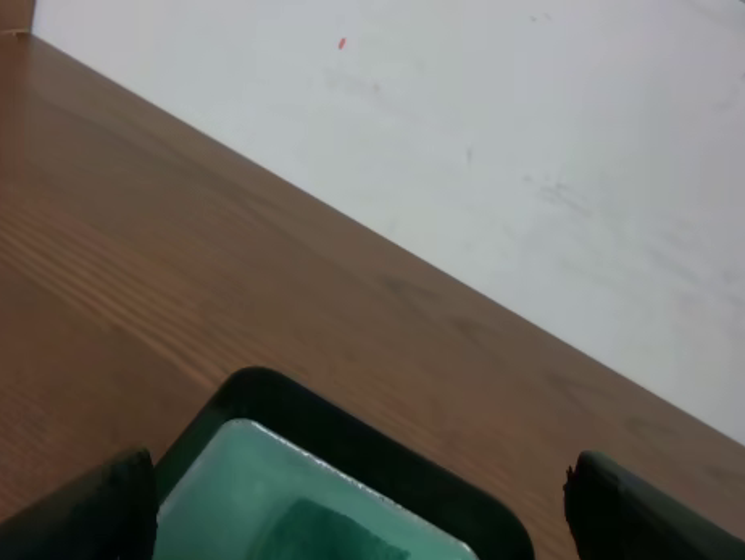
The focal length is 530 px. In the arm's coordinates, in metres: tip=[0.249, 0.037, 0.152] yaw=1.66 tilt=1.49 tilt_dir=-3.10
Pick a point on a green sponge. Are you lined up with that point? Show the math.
Green sponge: at (318, 547)
Spot straight below the gripper: below the image
Error right in the image ≈ 0.048 m
Error up in the image ≈ 0.075 m
Image right, in the arm's axes = (cos(yaw), sin(yaw)) = (cos(1.66), sin(1.66)) = (-0.089, 0.996)
Image up, in the arm's axes = (-sin(yaw), cos(yaw)) = (-0.996, -0.089)
Move = error right × image right + error up × image up = 0.048 × (-0.089, 0.996) + 0.075 × (-0.996, -0.089) = (-0.079, 0.041) m
Target = tip + move = (0.249, 0.037) + (-0.079, 0.041) = (0.170, 0.078) m
Length of the move = √((-0.079)² + 0.041²) = 0.089 m
Lined up (within 0.02 m)? 0.089 ≥ 0.02, so no
